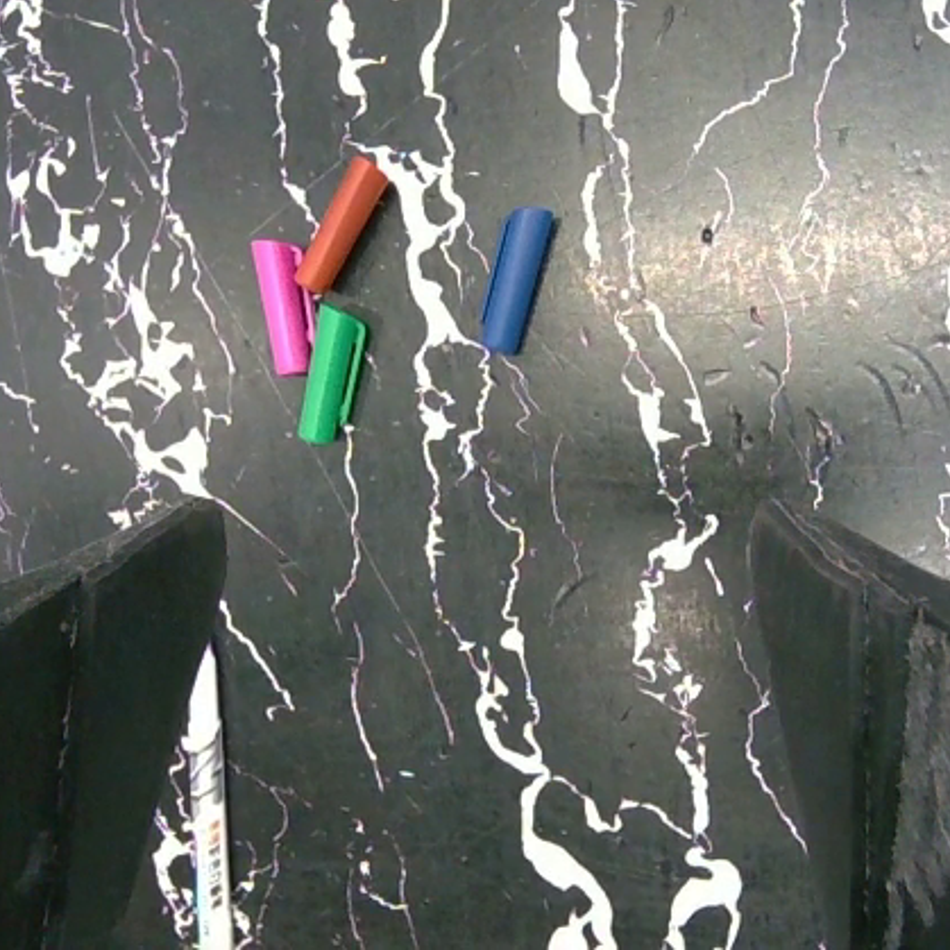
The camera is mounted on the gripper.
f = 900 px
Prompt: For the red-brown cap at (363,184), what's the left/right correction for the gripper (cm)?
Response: left by 3.9 centimetres

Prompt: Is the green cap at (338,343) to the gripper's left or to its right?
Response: left

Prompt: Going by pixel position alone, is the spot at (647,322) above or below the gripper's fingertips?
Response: above

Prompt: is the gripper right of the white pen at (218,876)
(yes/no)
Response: yes

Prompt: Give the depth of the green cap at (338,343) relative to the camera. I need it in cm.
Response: 26.6 centimetres

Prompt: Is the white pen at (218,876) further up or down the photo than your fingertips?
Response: down

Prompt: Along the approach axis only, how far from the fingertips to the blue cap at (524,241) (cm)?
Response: 11.4 centimetres

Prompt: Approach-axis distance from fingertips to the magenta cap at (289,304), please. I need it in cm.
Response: 11.6 centimetres

